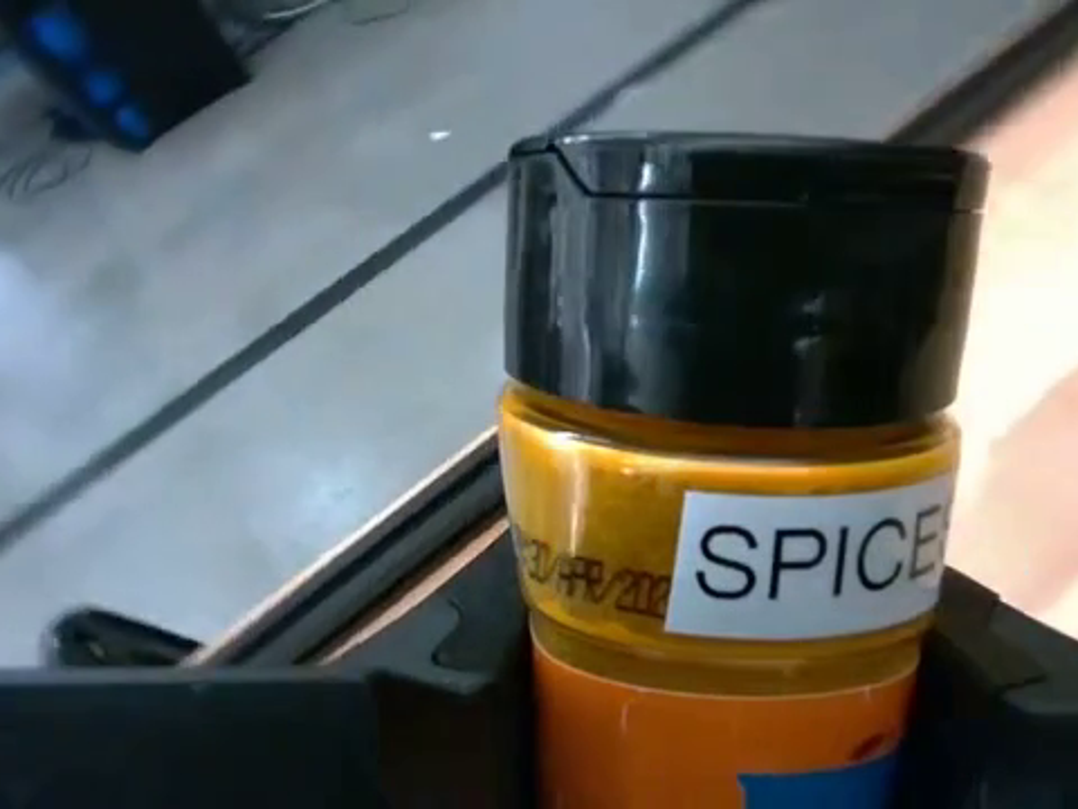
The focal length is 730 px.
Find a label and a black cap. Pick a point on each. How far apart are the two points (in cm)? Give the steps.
Label: pixel (800, 569), depth ~ 5.7 cm
Black cap: pixel (740, 266), depth ~ 5.4 cm
Offset in the image plane ~ 2.4 cm
Depth offset = 5.7 - 5.4 = 0.3 cm
Straight-line distance = sqrt(offset in the image plane**2 + depth offset**2) = sqrt(2.4**2 + 0.3**2) = 2.4 cm
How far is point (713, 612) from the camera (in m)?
0.058
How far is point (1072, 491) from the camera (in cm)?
24.0
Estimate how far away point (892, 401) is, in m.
0.058
